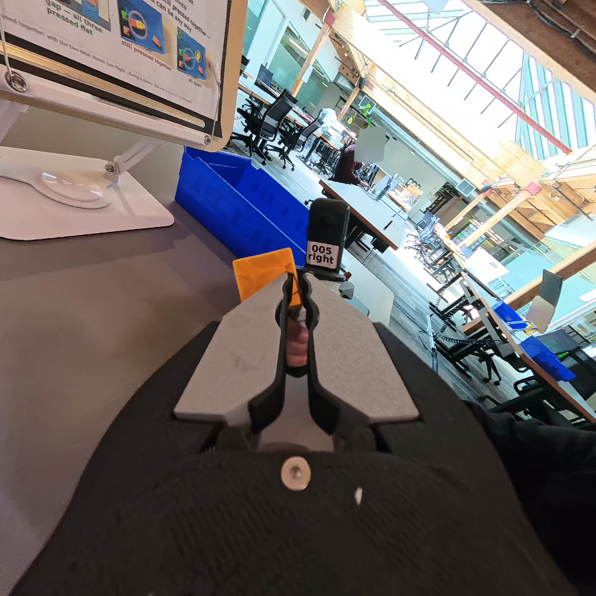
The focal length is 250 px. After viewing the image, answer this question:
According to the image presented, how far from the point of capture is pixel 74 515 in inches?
1.88

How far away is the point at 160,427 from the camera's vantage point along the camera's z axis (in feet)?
0.202

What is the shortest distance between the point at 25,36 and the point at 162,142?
0.542 ft

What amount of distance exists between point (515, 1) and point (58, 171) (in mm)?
4721

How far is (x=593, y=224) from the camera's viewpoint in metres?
4.895

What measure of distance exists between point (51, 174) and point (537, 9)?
4.669 m

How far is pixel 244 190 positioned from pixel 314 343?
0.617m

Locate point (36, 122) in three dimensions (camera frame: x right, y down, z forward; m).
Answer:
(-0.413, -0.280, 0.398)

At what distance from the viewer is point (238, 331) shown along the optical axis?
0.298 ft

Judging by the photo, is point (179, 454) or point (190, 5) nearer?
point (179, 454)

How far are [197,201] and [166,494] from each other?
0.487 metres

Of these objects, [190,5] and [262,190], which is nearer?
[190,5]

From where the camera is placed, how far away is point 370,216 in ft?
6.716

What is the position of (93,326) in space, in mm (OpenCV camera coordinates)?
(-200, 27, 247)

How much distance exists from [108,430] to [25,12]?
0.310 meters

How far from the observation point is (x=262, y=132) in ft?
11.894

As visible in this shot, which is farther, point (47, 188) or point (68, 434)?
point (47, 188)

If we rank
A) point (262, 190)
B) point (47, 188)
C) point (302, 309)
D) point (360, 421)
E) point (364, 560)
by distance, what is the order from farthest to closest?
point (262, 190) → point (47, 188) → point (302, 309) → point (360, 421) → point (364, 560)

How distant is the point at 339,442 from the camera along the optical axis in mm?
75

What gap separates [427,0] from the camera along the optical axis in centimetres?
288.3

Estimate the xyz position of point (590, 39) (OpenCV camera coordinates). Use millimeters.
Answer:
(3069, -2720, 2620)

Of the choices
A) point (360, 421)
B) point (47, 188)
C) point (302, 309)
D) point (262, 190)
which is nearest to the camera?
point (360, 421)

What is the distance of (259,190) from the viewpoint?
60.6cm
